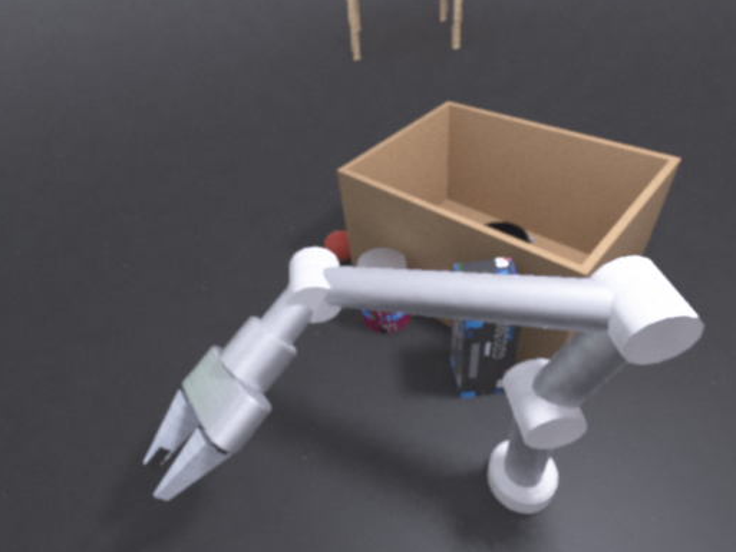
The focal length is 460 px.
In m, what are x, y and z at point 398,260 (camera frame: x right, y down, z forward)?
(0.046, -0.025, 0.710)

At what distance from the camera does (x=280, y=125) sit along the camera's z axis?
4.547 ft

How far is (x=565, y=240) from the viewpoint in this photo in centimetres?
86.6

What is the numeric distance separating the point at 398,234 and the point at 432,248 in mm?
67

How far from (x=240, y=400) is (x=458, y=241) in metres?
0.350

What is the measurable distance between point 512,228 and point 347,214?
11.39 inches

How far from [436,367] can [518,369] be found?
256 millimetres

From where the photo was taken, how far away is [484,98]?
138.0 cm

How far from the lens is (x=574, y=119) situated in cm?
122.8

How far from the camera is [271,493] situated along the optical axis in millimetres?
596

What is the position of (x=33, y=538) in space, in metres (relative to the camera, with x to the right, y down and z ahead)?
(-0.422, 0.331, 0.581)

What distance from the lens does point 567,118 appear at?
1.238m

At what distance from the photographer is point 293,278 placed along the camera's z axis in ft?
1.649

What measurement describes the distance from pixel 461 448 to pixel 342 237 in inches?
16.94

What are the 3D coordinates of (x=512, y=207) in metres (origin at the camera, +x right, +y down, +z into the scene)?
(0.283, -0.136, 0.906)

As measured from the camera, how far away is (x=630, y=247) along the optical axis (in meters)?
0.664

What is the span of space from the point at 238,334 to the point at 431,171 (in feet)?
1.883

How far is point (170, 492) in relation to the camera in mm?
471
